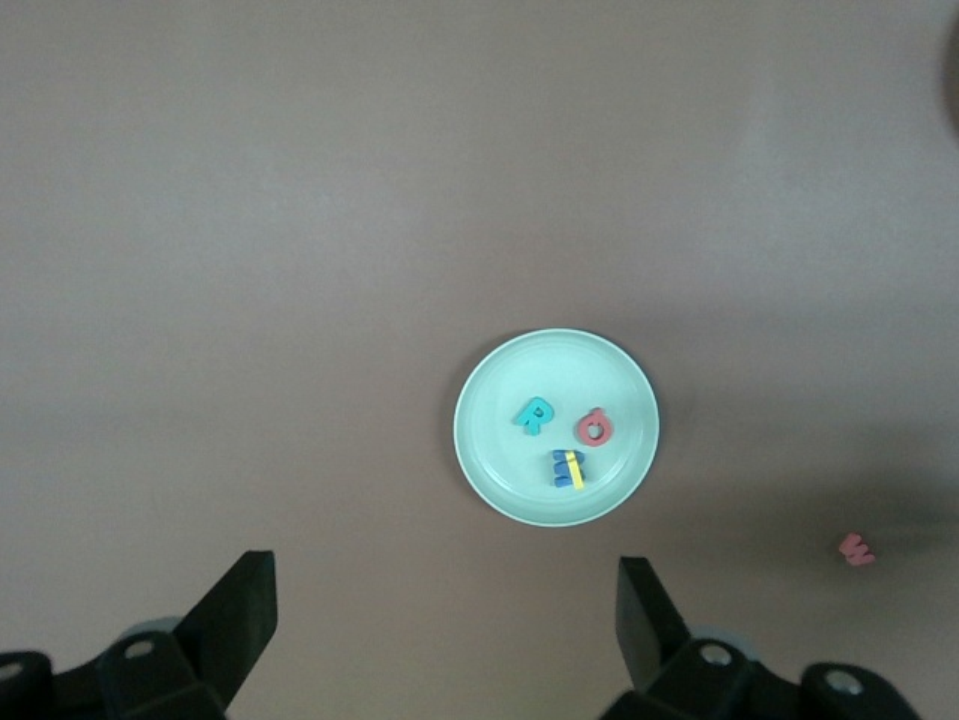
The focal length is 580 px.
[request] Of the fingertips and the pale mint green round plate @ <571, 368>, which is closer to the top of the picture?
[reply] the pale mint green round plate @ <571, 368>
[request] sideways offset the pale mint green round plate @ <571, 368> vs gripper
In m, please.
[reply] 0.096 m right
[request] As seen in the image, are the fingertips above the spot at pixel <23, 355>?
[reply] no
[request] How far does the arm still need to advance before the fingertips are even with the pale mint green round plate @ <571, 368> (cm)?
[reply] 41.4 cm
